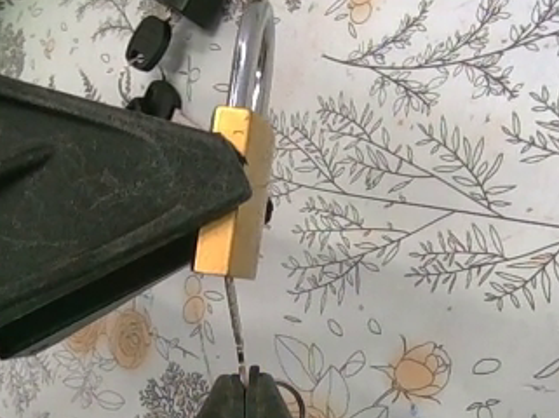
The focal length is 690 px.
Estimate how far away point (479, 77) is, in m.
0.21
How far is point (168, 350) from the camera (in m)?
0.29
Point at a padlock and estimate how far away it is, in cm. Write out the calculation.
Location: (227, 251)
Endpoints: (225, 276), (261, 0)
Size in pixels = √((261 − 225)² + (276 − 0)²) = 278 px
True size ≈ 5.4 cm
Distance = focal length × true size / size in pixels = 690 × 5.4 / 278 = 13.4 cm
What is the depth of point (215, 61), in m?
0.29
